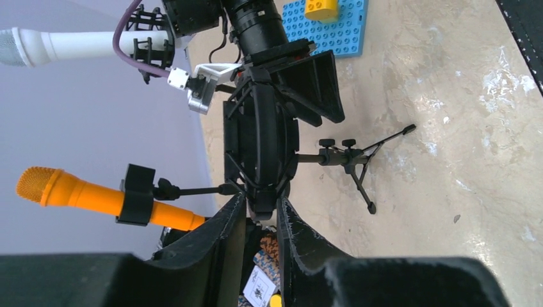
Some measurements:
To keep a napkin apart from the white microphone @ (31, 48), which side of the photo, left or right, should it be placed on?

right

As the wrist camera sees it, which direction, left or right, brings the gripper toward contact with the white microphone @ (31, 48)?

left

